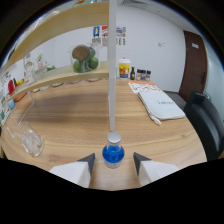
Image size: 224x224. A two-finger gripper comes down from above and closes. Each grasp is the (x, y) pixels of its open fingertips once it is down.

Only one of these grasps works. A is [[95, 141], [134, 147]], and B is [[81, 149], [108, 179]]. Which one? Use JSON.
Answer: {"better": "A", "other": "misses"}

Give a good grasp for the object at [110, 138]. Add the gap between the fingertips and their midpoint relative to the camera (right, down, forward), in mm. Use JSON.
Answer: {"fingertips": [[98, 136], [127, 161]], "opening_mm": 65, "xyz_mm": [0, 57, 128]}

